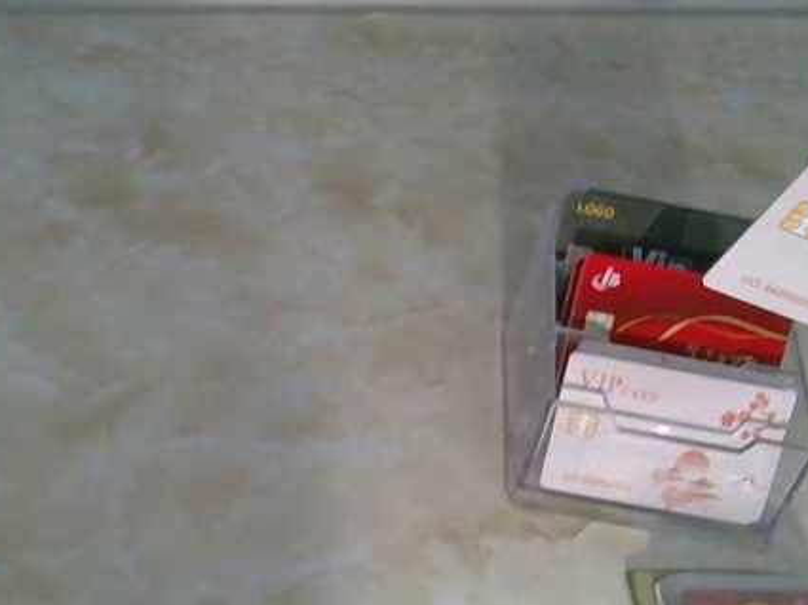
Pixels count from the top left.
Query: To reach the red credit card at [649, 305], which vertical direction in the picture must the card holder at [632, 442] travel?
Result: Up
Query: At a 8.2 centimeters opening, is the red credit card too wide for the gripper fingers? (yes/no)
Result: No
